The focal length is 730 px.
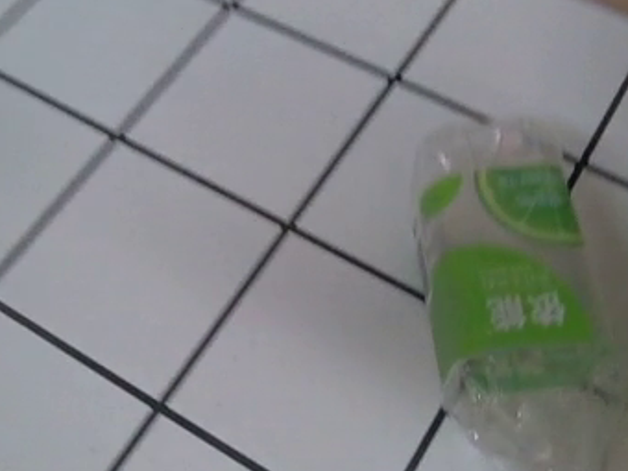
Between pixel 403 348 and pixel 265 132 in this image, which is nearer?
pixel 403 348

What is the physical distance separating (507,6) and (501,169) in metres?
0.16

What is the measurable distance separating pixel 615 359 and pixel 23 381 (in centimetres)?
24.7

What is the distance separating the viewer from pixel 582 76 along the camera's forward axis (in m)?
0.38

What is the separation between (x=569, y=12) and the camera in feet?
1.31

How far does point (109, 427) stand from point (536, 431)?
0.544ft

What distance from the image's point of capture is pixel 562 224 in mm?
272

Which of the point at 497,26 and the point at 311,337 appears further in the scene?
the point at 497,26

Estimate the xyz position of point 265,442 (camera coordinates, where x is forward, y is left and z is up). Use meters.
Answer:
(0.284, 0.020, -0.083)

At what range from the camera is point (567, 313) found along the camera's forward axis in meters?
0.25

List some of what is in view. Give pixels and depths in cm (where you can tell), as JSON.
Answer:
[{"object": "clear green-labelled bottle", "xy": [516, 329]}, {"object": "desk", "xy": [67, 329], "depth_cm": 30.9}]

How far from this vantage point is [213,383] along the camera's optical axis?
29.7 centimetres

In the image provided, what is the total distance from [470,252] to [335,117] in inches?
5.00

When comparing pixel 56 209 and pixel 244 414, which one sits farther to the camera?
pixel 56 209

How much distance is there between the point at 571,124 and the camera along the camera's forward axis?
364 mm

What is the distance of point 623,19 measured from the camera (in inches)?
15.66

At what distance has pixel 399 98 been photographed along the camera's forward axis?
37.2 centimetres

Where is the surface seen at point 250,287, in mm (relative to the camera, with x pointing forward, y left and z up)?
(320, 28, -23)
